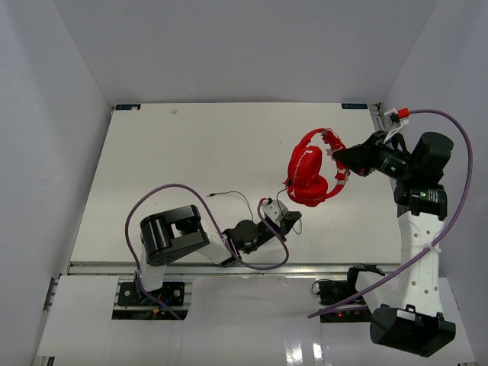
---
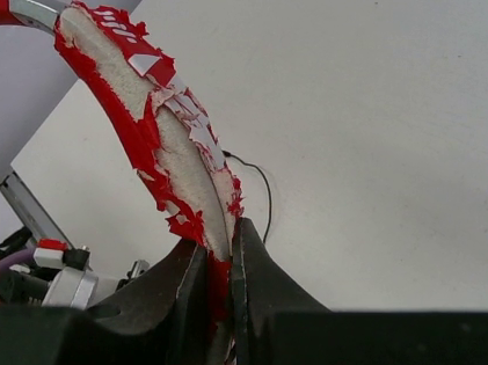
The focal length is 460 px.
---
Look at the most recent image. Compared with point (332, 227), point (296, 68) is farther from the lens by thirteen centimetres.
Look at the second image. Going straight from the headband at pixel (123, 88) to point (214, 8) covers seventy-four centimetres.
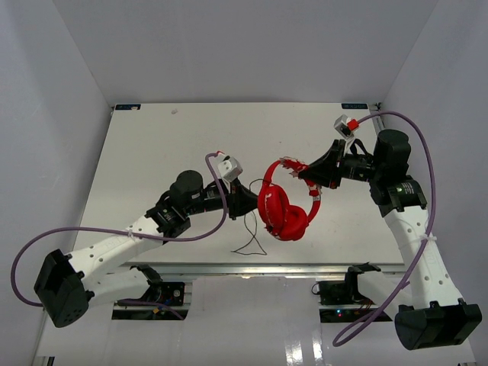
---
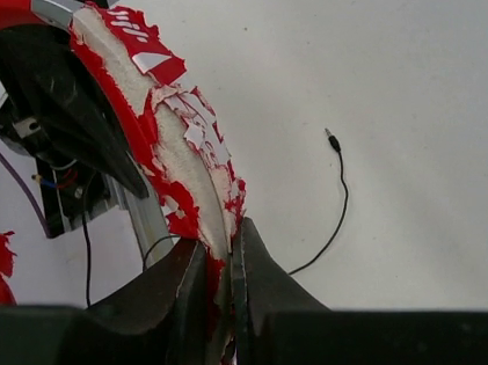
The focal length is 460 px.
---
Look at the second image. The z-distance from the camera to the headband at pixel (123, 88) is eleven centimetres.
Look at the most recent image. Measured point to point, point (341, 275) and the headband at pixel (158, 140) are thirty-six centimetres apart.
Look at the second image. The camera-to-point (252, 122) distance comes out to sixty-three centimetres.
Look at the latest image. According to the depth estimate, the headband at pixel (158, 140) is eleven centimetres from the camera.
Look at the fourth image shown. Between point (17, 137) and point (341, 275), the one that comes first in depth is point (341, 275).
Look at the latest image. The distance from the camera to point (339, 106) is fifty-three centimetres.
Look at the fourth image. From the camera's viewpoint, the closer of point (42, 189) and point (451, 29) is point (451, 29).
